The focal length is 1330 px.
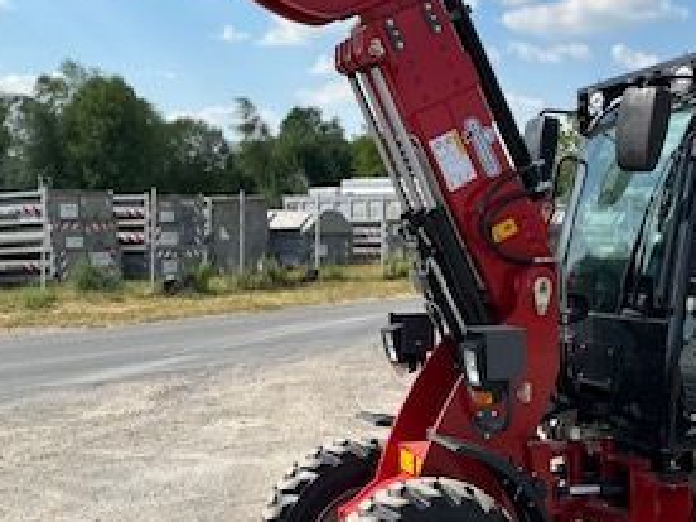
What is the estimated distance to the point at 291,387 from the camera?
1444 cm

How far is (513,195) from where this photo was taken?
17.1 feet

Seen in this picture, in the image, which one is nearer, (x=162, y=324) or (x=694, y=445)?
(x=694, y=445)

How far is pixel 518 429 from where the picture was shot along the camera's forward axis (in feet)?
17.3

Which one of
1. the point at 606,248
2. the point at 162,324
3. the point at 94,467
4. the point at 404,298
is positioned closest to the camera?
the point at 606,248

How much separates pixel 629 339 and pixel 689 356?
43 cm

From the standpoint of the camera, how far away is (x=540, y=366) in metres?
5.24

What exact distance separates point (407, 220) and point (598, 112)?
1.81m

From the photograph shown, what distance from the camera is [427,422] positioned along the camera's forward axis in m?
5.35

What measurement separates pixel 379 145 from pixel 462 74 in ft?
1.43

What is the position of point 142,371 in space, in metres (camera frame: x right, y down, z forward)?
(-2.46, 1.33, 16.29)

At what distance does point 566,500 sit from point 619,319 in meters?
0.82

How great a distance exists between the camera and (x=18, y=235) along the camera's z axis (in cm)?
3119

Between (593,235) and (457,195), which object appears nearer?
(457,195)

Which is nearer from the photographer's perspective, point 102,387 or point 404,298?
point 102,387

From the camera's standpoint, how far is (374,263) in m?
40.8

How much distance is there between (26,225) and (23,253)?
2.13 feet

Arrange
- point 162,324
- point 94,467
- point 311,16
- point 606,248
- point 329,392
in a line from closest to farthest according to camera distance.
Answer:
1. point 311,16
2. point 606,248
3. point 94,467
4. point 329,392
5. point 162,324

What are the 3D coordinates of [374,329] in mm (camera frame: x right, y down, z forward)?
(442, 1106, 21847)

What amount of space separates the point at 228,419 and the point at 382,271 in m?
24.5

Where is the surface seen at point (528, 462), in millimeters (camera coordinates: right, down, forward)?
(725, 807, 5354)

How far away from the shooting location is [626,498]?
5.58 metres

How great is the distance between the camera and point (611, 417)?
5.77 metres
